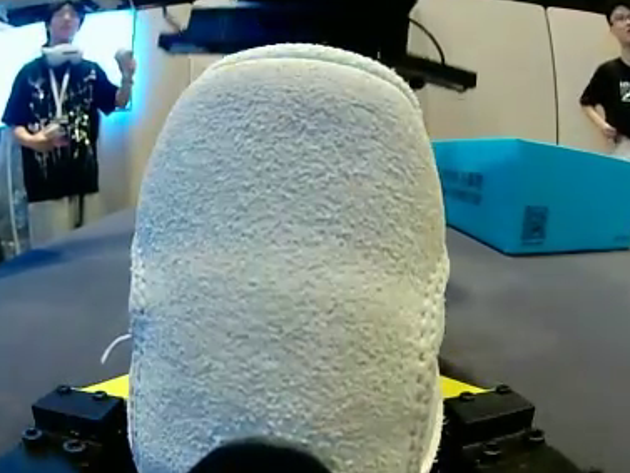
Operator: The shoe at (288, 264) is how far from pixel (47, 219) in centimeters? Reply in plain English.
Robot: The Euclidean distance from pixel (47, 219) to the shoe at (288, 264) measures 148.8 centimetres.
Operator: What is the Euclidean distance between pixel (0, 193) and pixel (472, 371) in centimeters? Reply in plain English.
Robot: A straight line from pixel (0, 193) to pixel (472, 371) would be 261.7 centimetres long.
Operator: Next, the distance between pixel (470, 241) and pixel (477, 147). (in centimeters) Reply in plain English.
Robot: The segment joining pixel (470, 241) and pixel (477, 147) has a length of 13.3 centimetres.
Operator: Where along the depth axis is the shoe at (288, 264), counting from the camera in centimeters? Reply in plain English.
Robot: The camera sees the shoe at (288, 264) at a depth of 6.3 centimetres.
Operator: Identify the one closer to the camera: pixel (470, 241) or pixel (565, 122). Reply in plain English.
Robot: Of the two, pixel (470, 241) and pixel (565, 122), the one nearest the camera is pixel (470, 241).
